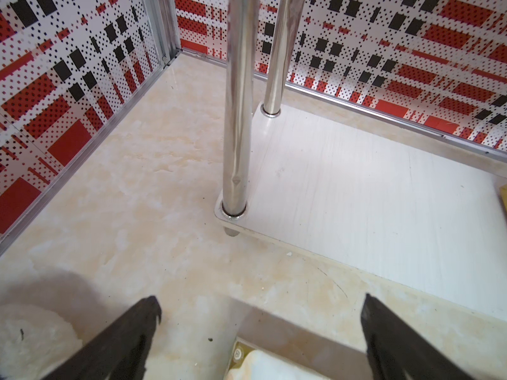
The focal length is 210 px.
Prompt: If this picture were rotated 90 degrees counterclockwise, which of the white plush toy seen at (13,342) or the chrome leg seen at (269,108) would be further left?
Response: The chrome leg.

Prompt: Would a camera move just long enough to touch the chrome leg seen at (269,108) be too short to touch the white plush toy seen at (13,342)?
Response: No.

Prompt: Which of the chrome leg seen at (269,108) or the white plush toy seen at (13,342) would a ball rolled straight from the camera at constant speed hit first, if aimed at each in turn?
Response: The white plush toy.

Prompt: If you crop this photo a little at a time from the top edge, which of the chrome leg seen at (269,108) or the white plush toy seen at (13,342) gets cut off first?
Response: The chrome leg.

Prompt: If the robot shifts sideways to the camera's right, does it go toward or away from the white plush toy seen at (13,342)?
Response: Away from.

